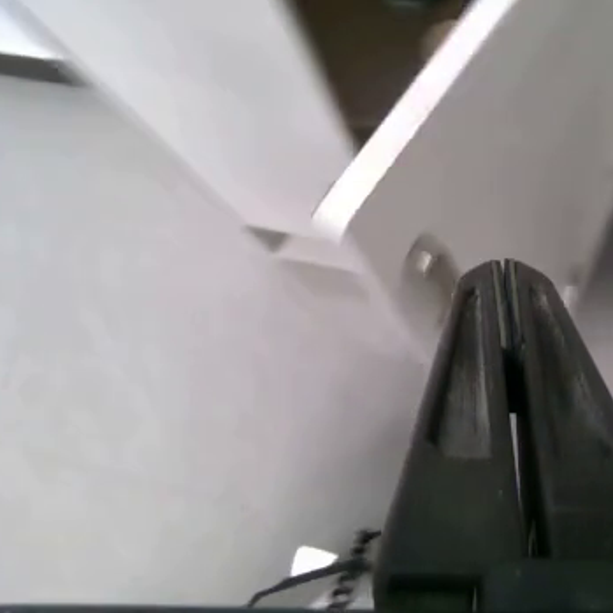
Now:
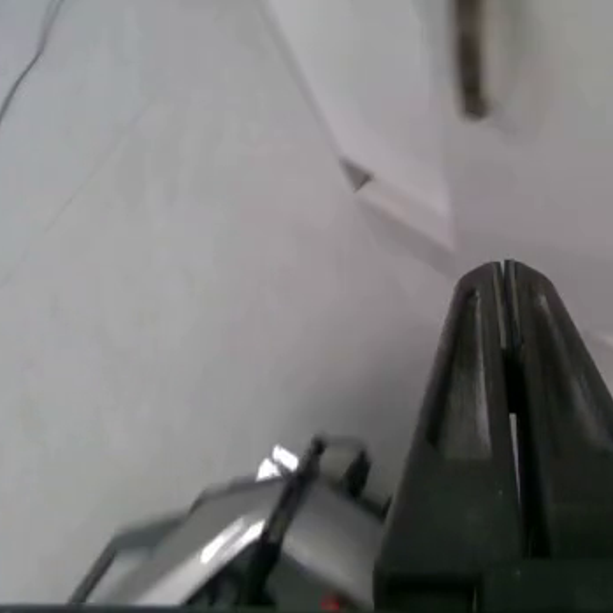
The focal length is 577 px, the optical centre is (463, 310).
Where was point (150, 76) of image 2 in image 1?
[60, 212]
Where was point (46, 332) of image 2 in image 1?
[28, 474]
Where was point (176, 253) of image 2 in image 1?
[130, 361]
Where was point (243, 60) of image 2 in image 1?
[141, 172]
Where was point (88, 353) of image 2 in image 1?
[74, 480]
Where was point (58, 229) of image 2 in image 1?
[13, 375]
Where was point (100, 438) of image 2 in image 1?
[108, 554]
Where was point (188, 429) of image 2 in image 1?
[188, 517]
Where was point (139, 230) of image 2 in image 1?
[90, 352]
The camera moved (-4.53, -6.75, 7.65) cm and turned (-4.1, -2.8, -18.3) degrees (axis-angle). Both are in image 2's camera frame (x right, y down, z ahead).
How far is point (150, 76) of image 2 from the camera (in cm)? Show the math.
Same point in image 1: (60, 212)
Lens distortion: small
Corrected for the turn = (60, 212) rotated by (4.1, 2.8, 18.3) degrees = (148, 56)
Parallax in y = 56 - 76 = -20 px
Pixels from centre = 56 - 310 = -254 px
Depth = (focal length * move down - pixels from centre * move ahead) / parallax = (577 * (-6.75) - (-254) * 7.65) / (-20) = (-3894.75 - (-1943.1)) / (-20) = -1951.65 / (-20) = 97.6 cm
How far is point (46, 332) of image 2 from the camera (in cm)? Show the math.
Same point in image 1: (28, 474)
Lens distortion: small
Corrected for the turn = (28, 474) rotated by (4.1, 2.8, 18.3) degrees = (52, 293)
Parallax in y = 293 - 332 = -39 px
Pixels from centre = 293 - 310 = -17 px
Depth = (focal length * move down - pixels from centre * move ahead) / parallax = (577 * (-6.75) - (-17) * 7.65) / (-39) = (-3894.75 - (-130.05)) / (-39) = -3764.7 / (-39) = 96.5 cm
